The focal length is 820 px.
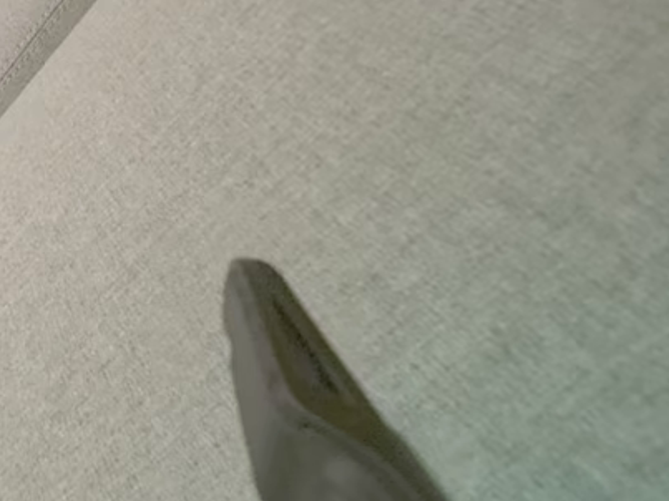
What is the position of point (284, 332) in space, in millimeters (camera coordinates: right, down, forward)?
(-6, 9, 95)

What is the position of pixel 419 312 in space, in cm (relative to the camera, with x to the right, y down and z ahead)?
(1.5, 1.2, 17.5)

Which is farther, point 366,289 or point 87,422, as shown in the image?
point 87,422

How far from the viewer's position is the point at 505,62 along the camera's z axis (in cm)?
19.4

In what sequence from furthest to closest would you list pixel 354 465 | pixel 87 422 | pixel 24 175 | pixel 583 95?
pixel 24 175
pixel 87 422
pixel 583 95
pixel 354 465

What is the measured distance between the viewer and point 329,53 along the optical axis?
227 mm

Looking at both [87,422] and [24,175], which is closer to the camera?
[87,422]

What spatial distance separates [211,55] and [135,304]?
0.088m

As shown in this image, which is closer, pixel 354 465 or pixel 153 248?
pixel 354 465

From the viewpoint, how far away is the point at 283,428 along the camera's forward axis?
3.35 inches

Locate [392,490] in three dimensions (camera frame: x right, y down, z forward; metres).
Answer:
(0.005, 0.021, 0.078)

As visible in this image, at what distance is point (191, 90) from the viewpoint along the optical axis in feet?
0.848

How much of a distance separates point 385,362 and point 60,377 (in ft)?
0.329

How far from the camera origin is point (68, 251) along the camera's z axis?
25.4 centimetres

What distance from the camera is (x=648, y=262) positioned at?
158mm

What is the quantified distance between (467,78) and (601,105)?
0.101 ft

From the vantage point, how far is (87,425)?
0.209 m

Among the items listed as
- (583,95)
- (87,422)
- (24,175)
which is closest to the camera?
(583,95)

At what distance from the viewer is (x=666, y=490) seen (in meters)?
0.141

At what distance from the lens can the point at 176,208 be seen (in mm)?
231

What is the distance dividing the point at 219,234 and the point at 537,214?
7.8cm

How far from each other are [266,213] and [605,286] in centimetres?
7.9

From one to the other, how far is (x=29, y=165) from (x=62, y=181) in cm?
4.1
